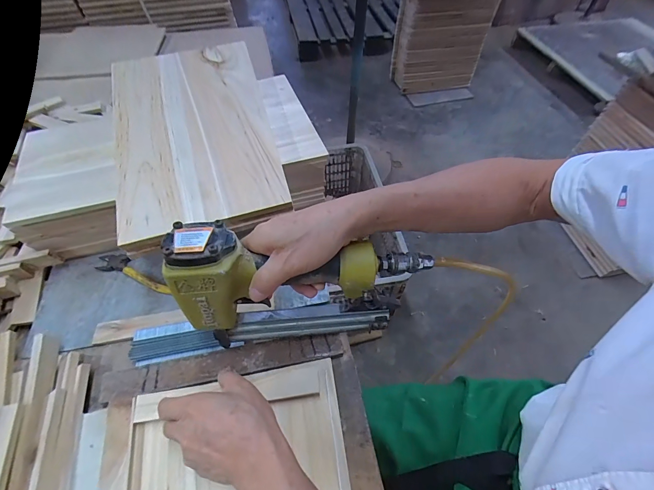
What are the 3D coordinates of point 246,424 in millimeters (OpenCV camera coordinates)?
(-70, 156, 275)

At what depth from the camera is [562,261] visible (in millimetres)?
1229

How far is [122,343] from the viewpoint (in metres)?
0.407

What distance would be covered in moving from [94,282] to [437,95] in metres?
1.973

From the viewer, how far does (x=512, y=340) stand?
1.052m

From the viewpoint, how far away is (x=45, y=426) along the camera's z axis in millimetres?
329

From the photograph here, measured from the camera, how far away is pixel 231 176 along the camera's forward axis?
0.403 m

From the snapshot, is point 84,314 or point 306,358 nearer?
point 306,358

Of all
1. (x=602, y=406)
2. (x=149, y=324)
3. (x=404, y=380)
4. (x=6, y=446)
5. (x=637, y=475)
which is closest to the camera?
(x=637, y=475)

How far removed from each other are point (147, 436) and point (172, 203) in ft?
0.842

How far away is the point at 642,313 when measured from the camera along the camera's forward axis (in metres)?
0.205

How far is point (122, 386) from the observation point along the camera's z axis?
1.187 ft

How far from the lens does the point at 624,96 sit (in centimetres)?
95.9

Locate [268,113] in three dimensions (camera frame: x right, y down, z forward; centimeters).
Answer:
(-9.3, -20.8, 50.4)

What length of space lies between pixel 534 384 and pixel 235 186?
0.475 metres

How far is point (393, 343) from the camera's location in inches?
41.11

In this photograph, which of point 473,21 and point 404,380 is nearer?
point 404,380

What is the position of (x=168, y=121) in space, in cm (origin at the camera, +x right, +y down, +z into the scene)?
(-23.3, -18.2, 46.8)

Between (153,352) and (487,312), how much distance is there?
1.110 metres

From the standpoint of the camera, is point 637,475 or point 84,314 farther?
point 84,314

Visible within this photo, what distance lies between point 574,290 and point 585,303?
57mm

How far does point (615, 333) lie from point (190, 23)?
4.850 feet

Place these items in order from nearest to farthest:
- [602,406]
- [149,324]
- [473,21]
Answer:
[602,406], [149,324], [473,21]
